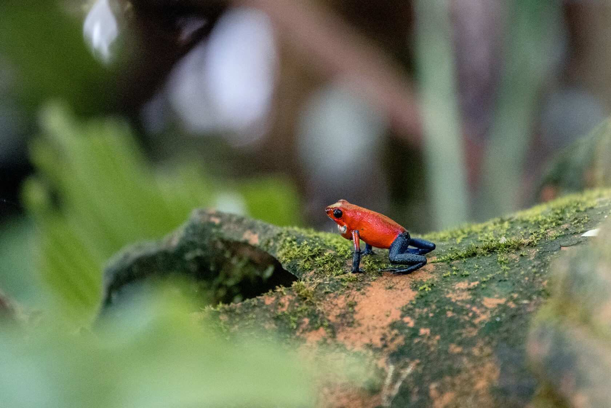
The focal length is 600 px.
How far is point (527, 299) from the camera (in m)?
0.087
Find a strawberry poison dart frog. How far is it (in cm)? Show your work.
Position in the image: (378, 236)
Opposite edges: (326, 208), (426, 262)
Span in pixels = √((426 - 326)² + (262 - 208)²) = 114 px
Actual span ≈ 2.1 cm
Distance = focal length × actual span / span in pixels = 600 × 2.1 / 114 = 11.1 cm
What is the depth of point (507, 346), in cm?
8.3
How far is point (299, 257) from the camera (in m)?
0.105
